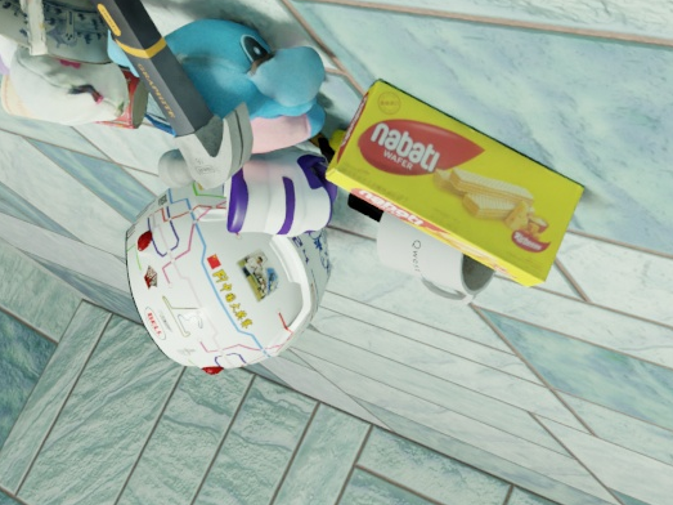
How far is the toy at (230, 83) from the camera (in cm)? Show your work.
Opposite edges: (177, 60), (322, 60)
Physical span ≈ 13.3 cm
Span in the image = 322 - 177 = 145 px
Focal length ≈ 1180 px
Distance from the camera = focal length × physical span / span in the image = 1180 × 13.3 / 145 = 108.2 cm
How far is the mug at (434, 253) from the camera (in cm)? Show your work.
Opposite edges: (377, 225), (487, 285)
Physical span ≈ 12.8 cm
Span in the image = √((487 - 377)² + (285 - 225)²) = 125 px
Distance from the camera = focal length × physical span / span in the image = 1180 × 12.8 / 125 = 120.8 cm
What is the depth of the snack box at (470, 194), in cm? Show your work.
Opposite edges: (347, 128), (563, 240)
Physical span ≈ 20.8 cm
Span in the image = √((563 - 347)² + (240 - 128)²) = 243 px
Distance from the camera = focal length × physical span / span in the image = 1180 × 20.8 / 243 = 101.0 cm
